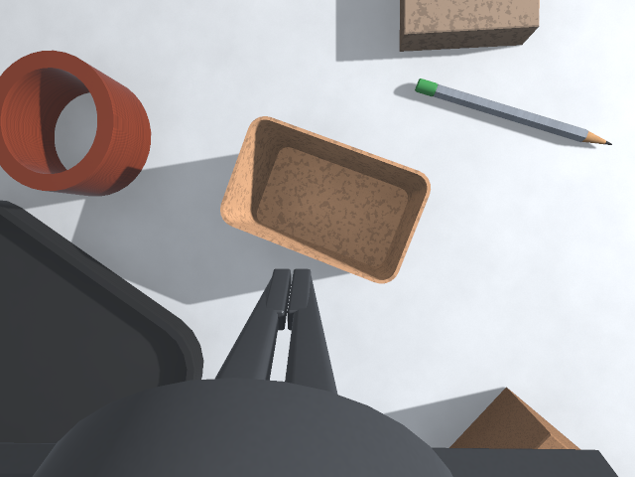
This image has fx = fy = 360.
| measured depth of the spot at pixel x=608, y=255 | 27.3 cm. |
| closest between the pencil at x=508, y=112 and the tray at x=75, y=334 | The pencil. |
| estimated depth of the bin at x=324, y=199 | 29.0 cm. |
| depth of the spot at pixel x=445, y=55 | 28.0 cm. |
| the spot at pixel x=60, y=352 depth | 31.7 cm. |
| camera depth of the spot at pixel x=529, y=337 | 28.0 cm. |
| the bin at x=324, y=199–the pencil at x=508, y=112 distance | 14.9 cm. |
